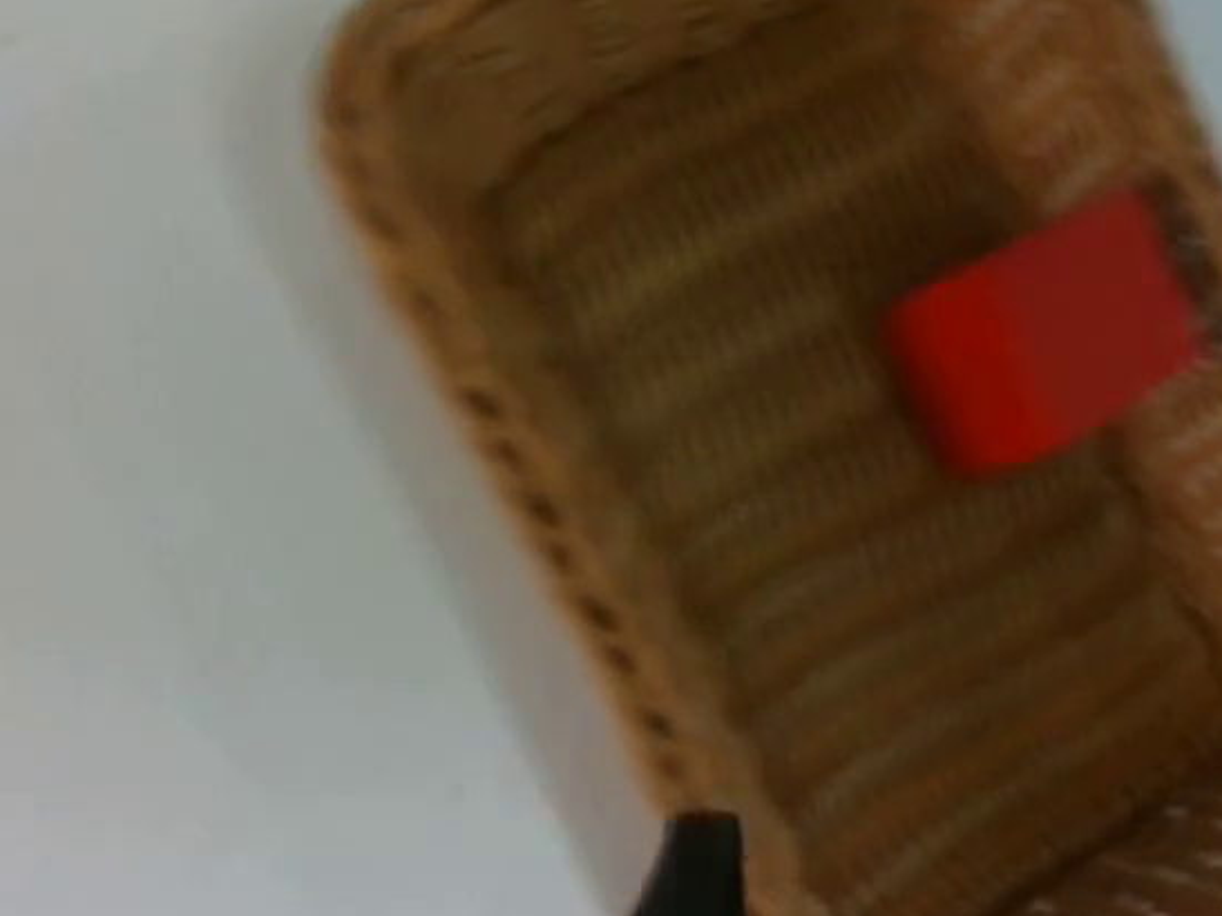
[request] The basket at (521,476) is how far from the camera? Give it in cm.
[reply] 30.1 cm
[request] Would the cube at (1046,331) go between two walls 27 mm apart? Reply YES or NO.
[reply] NO
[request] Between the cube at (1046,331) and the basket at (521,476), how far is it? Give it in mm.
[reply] 126 mm
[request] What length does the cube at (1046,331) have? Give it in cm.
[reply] 7.1 cm
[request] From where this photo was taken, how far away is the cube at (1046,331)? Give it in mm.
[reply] 320 mm
